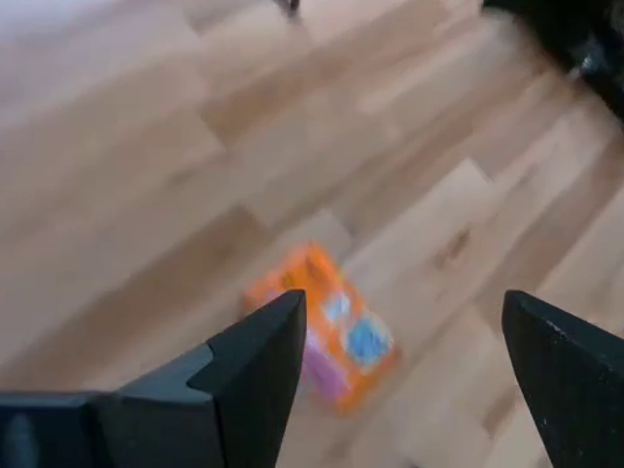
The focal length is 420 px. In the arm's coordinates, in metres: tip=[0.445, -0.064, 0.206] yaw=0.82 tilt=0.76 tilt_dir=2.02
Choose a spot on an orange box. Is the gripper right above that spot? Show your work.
Orange box: pixel (352, 351)
Going straight down, the gripper lands at: (329, 346)
Gap right in the image ≈ 0.011 m
Gap up in the image ≈ -0.002 m
Image right, in the arm's axes = (cos(yaw), sin(yaw)) = (cos(0.82), sin(0.82)) = (0.682, 0.731)
Image up, in the arm's axes = (-sin(yaw), cos(yaw)) = (-0.731, 0.682)
Move = gap right × image right + gap up × image up = 0.011 × (0.682, 0.731) + (-0.002) × (-0.731, 0.682) = (0.009, 0.007) m
Goal = tip + move = (0.445, -0.064) + (0.009, 0.007) = (0.454, -0.057) m
Distance to move = √(0.009² + 0.007²) = 0.011 m
Lined up (within 0.02 m)? 0.011 < 0.02, so yes
